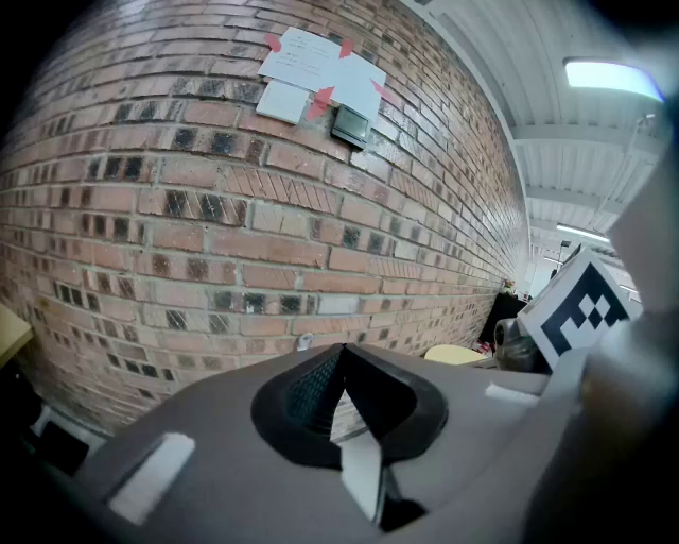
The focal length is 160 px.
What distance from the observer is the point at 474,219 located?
698 mm

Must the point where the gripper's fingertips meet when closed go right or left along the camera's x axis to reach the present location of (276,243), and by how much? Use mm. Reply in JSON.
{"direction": "left", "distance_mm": 137}

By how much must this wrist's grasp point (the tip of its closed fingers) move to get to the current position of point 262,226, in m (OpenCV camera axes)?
(-0.159, -0.137, 0.176)

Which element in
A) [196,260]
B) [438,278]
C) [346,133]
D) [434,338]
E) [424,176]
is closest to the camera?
[196,260]

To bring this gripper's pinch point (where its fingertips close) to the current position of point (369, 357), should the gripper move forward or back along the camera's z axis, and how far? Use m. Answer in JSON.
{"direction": "back", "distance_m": 0.027}

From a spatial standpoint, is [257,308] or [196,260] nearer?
[196,260]

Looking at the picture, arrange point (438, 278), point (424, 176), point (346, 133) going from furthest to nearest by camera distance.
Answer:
point (438, 278), point (424, 176), point (346, 133)

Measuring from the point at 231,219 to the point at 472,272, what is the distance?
1186 millimetres

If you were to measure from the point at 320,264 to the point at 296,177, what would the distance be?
0.190 meters

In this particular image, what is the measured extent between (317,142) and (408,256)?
407 millimetres

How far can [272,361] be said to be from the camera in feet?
0.252

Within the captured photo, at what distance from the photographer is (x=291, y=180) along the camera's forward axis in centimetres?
28.4

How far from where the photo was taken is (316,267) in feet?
1.183

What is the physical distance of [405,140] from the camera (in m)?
0.376

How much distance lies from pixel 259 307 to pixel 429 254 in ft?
1.861

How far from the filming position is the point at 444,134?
44.7 cm

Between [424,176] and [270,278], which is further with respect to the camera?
[424,176]

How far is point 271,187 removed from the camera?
272 millimetres

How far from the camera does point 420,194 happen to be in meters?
0.452

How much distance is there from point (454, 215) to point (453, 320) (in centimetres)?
66.8

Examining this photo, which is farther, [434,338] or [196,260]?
[434,338]

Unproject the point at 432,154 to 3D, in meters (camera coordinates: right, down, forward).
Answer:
(0.317, -0.400, 0.438)

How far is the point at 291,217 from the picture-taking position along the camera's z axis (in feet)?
1.004

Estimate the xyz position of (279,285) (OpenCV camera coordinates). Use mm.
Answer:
(-132, 33, 332)

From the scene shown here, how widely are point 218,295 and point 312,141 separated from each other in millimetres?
371

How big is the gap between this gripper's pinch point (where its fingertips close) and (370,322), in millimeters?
410

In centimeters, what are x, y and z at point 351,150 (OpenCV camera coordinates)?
(2.5, -27.5, 31.8)
